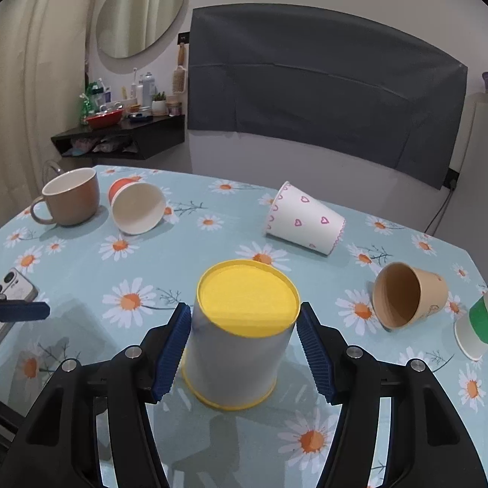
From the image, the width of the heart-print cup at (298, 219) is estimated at 6.2 centimeters.
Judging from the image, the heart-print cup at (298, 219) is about 9.1 centimeters long.
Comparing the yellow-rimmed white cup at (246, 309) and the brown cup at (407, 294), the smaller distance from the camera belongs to the yellow-rimmed white cup.
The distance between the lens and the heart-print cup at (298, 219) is 26.6 centimeters.
